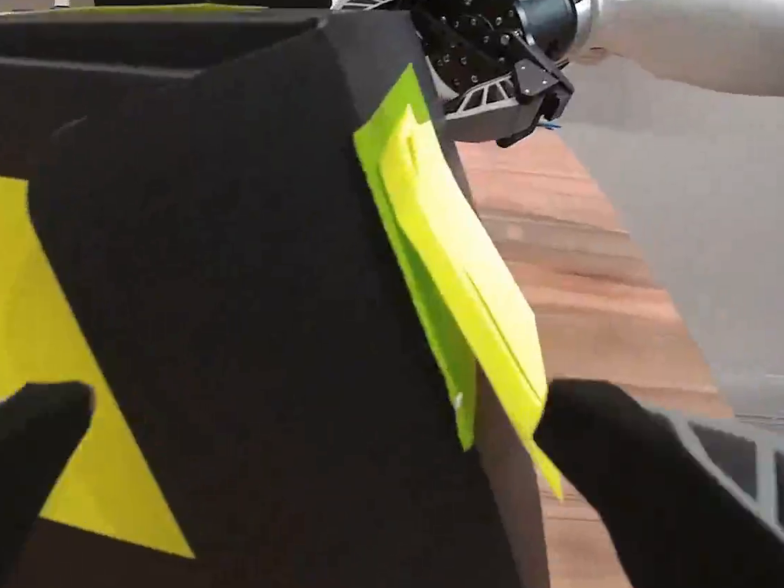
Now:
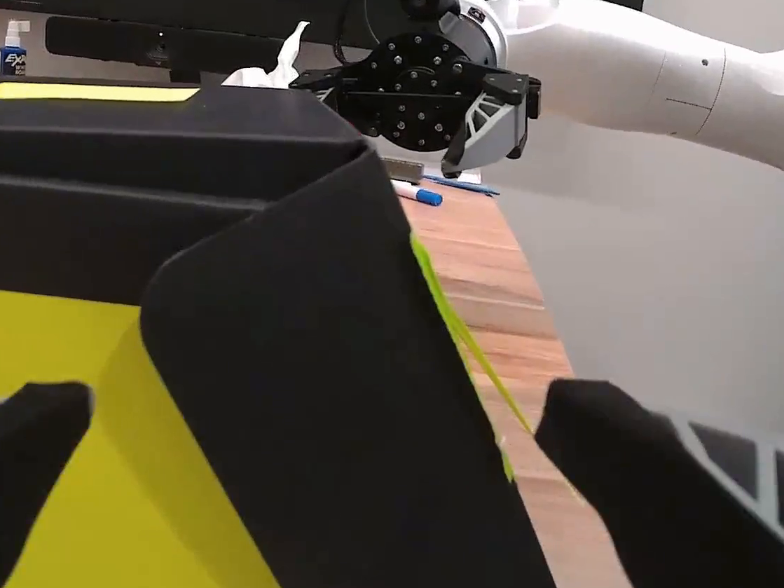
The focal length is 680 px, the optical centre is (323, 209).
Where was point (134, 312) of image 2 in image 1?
moved
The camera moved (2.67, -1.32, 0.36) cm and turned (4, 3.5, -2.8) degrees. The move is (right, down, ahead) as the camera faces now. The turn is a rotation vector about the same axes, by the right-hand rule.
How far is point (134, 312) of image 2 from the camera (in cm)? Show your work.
In image 1: it moved, so can't triangulate
Depth ~ 13.0 cm
